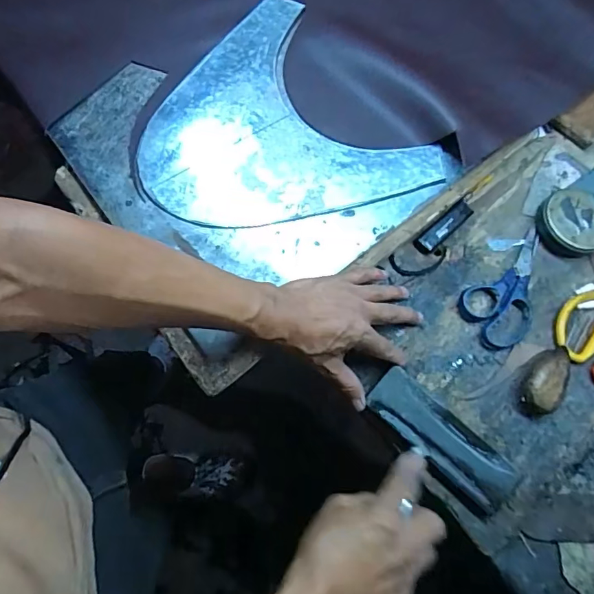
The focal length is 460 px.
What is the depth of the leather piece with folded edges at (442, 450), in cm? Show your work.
Edge pixels: (374, 385), (505, 500)
Actual span across the line of sight: about 17.0 cm
Span in pixels = sqrt((505 - 374)^2 + (500 - 385)^2) = 174 px
Depth = focal length * actual span / span in pixels = 460 * 17.0 / 174 = 44.9 cm
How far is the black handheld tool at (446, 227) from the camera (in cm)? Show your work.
Edge pixels: (418, 251), (467, 204)
Actual span across the line of sight: about 7.9 cm
Span in pixels = sqrt((467 - 418)^2 + (251 - 204)^2) = 68 px
Depth = focal length * actual span / span in pixels = 460 * 7.9 / 68 = 53.4 cm
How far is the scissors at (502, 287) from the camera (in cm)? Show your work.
Edge pixels: (458, 312), (537, 239)
Actual span across the line of sight: about 12.0 cm
Span in pixels = sqrt((537 - 458)^2 + (312 - 239)^2) = 108 px
Depth = focal length * actual span / span in pixels = 460 * 12.0 / 108 = 51.1 cm
